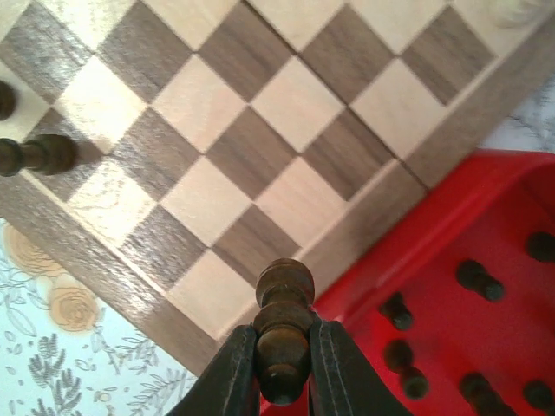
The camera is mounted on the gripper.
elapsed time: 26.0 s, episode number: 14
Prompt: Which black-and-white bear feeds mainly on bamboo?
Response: The giant panda feeds mainly on bamboo.

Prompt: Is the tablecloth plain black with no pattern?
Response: No, it isn't

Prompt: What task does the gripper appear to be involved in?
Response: Moving a chess piece

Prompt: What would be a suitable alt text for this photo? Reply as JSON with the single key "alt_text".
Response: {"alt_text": "A gripper holds a dark wooden game piece near the corner of a checkered board, beside a red container of pieces."}

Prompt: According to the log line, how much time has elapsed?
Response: The elapsed time is 26.0 s.

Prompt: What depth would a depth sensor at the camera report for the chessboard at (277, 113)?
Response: approximately 16.1 cm

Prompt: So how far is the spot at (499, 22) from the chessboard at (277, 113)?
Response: approximately 10.1 cm

